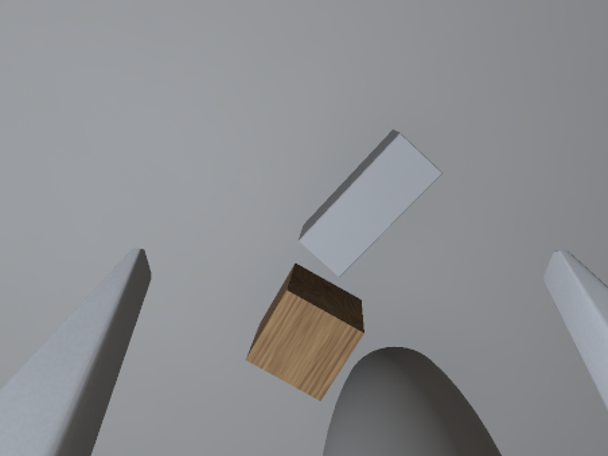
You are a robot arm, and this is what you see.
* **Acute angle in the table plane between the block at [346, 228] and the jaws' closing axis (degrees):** 48 degrees
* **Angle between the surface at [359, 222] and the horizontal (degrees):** 0 degrees
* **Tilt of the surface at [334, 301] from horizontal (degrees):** 90 degrees
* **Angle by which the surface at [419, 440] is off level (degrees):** 89 degrees
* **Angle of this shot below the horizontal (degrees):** 76 degrees
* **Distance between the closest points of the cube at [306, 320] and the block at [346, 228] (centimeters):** 1.7 cm
